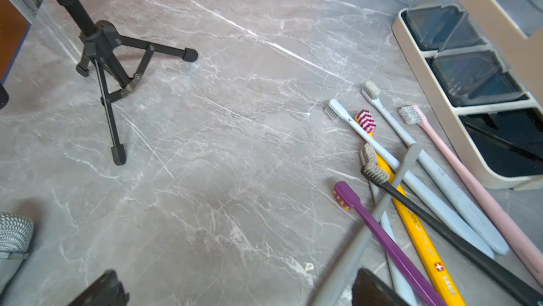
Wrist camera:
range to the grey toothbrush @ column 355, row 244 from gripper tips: 6.2 in
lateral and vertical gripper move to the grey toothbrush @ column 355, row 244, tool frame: right: 4.0 in / down: 3.1 in
